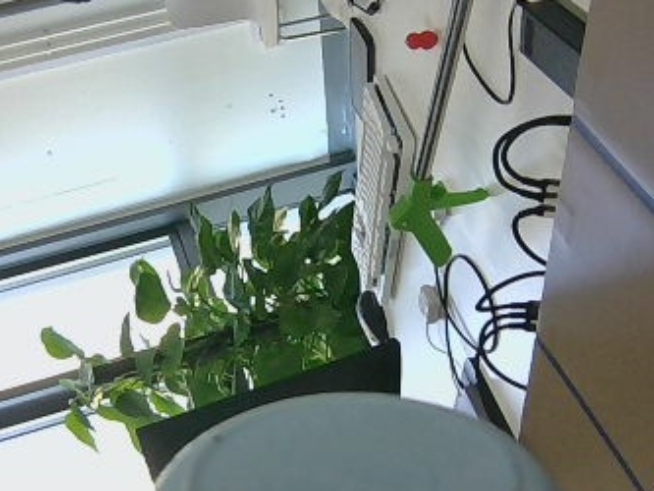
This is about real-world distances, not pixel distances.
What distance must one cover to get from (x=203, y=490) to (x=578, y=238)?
0.618 m

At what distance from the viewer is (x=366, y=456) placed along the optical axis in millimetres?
130

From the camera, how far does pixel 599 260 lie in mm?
683

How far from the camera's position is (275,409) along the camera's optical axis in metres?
0.144

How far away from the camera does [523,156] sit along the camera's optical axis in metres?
0.880

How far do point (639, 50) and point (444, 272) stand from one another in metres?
0.693

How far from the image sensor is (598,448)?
0.773 metres

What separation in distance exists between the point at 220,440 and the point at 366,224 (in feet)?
4.456

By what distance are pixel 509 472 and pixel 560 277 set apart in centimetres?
64.8

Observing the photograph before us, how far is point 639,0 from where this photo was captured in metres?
0.551

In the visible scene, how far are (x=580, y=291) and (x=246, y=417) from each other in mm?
619

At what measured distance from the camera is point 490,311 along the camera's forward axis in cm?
106.4

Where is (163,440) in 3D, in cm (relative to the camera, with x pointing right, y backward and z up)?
(-18.2, -101.5, -21.9)

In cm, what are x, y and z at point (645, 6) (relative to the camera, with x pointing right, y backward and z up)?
(18.7, -54.8, 14.1)

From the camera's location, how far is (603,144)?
2.078 ft

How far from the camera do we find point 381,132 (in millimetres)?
1262

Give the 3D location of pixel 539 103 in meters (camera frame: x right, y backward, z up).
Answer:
(0.197, -0.864, 0.133)
